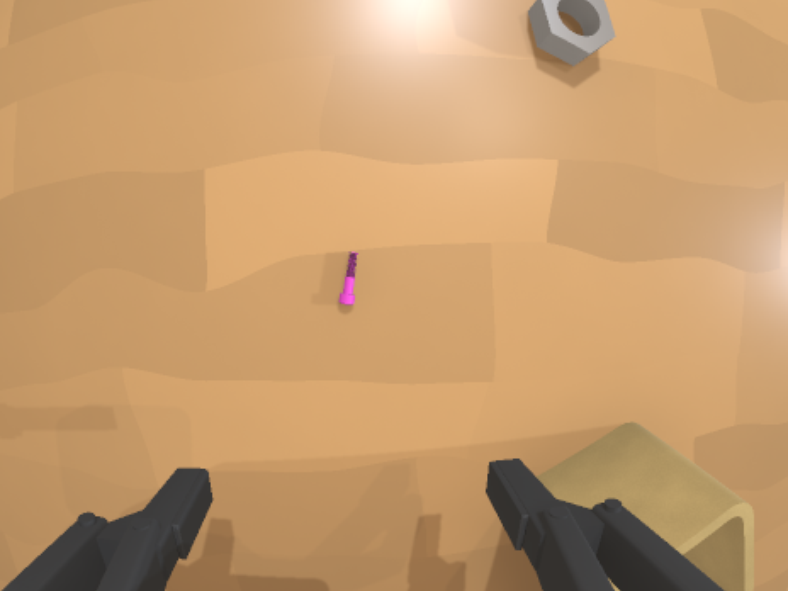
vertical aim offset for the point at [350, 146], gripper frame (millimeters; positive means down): -105
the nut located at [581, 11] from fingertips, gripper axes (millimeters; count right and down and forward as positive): 103, -176, 63
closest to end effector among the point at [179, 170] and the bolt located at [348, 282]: bolt located at [348, 282]
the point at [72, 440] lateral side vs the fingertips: left
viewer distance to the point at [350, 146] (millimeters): 176
